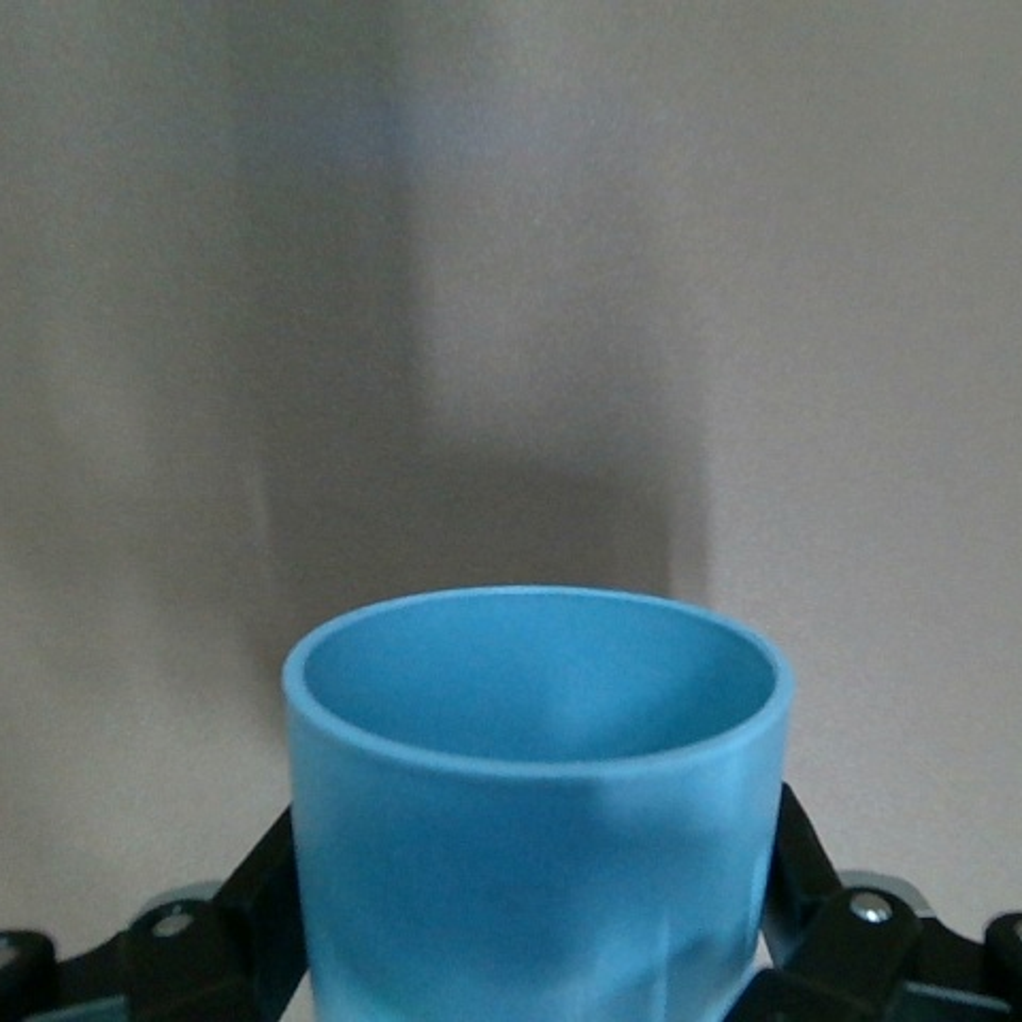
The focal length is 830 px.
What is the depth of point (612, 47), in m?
0.178
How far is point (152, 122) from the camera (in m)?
0.166
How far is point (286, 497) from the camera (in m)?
0.174
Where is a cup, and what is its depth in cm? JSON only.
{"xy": [537, 767], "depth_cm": 10.0}
